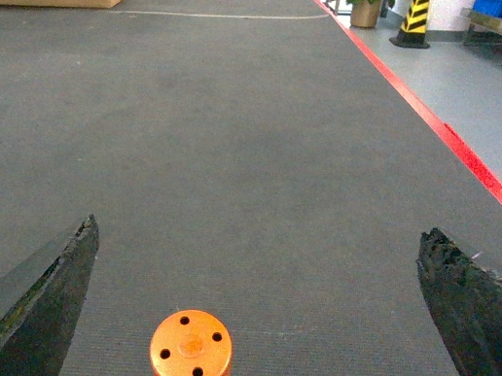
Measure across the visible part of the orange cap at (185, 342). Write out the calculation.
Actual span ~ 4.7 cm
Endpoints: (150, 342), (232, 342)
Apparent span = 232 - 150 = 82 px
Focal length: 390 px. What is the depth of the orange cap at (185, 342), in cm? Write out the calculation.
Distance from the camera = focal length * actual span / apparent span = 390 * 4.7 / 82 = 22.4 cm
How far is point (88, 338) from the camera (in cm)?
30.1
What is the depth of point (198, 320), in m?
0.237
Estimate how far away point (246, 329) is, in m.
0.311
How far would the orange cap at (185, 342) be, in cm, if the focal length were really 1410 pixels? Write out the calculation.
Distance from the camera = focal length * actual span / apparent span = 1410 * 4.7 / 82 = 80.8 cm
